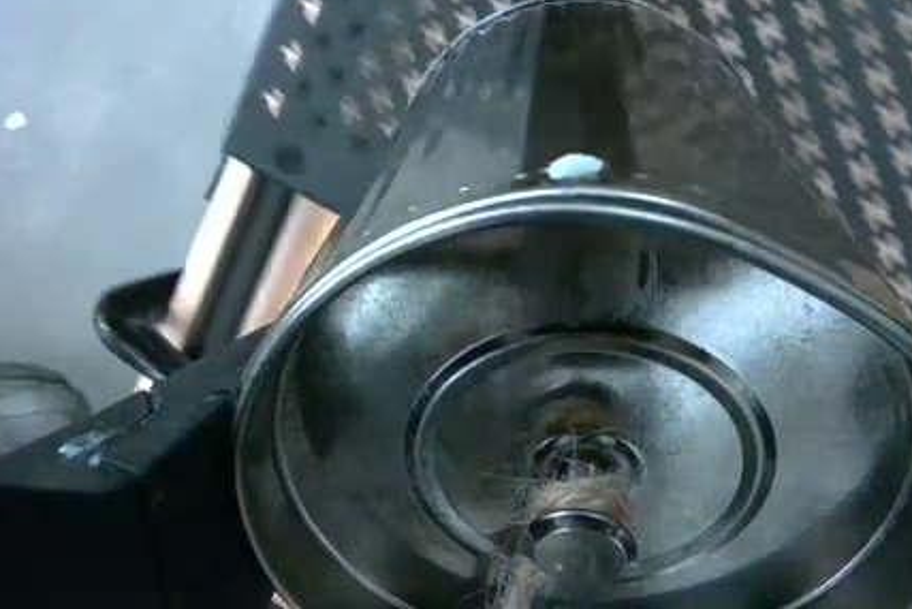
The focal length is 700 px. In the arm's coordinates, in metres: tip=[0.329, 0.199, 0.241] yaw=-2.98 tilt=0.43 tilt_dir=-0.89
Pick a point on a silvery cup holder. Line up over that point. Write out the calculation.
Silvery cup holder: pixel (599, 372)
Going straight down, the gripper lands at: (579, 352)
Error right in the picture ≈ 0.006 m
Error up in the picture ≈ 0.002 m
Picture right, in the arm's axes = (cos(yaw), sin(yaw)) = (cos(-2.98), sin(-2.98)) = (-0.987, -0.161)
Picture up, in the arm's axes = (-sin(yaw), cos(yaw)) = (0.161, -0.987)
Move = error right × picture right + error up × picture up = 0.006 × (-0.987, -0.161) + 0.002 × (0.161, -0.987) = (-0.006, -0.003) m
Goal = tip + move = (0.329, 0.199) + (-0.006, -0.003) = (0.323, 0.196) m
Length of the move = √((-0.006)² + (-0.003)²) = 0.007 m
Lined up before moving (within 0.02 m)? 0.007 < 0.02, so yes
